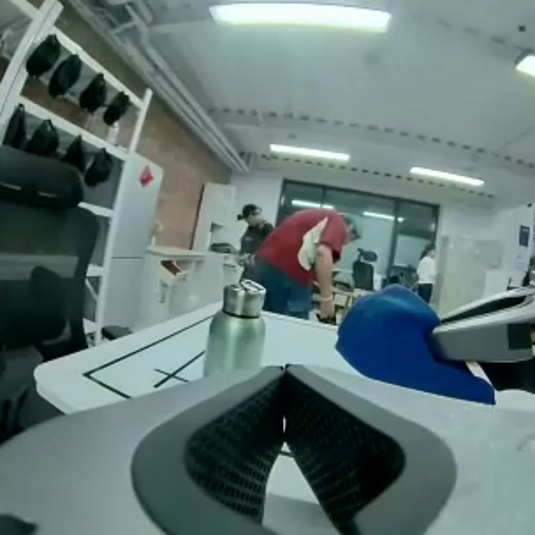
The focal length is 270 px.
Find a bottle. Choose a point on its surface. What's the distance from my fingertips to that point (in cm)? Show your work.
Where the fingertips would meet: pixel (303, 355), depth ≈ 11.0 cm
Bottle: pixel (236, 329), depth ≈ 31.5 cm
Ahead = object depth - fingertip depth = 31.5 - 11.0 = 20.5 cm
Right of the fingertips ≈ -6.8 cm
Down from the fingertips ≈ 6.7 cm
Total distance = sqrt(ahead^2 + right^2 + down^2) = sqrt(20.5^2 + (-6.8)^2 + 6.7^2) = 22.6 cm
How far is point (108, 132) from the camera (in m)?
1.650
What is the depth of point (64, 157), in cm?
124.2
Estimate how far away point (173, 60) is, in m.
2.743
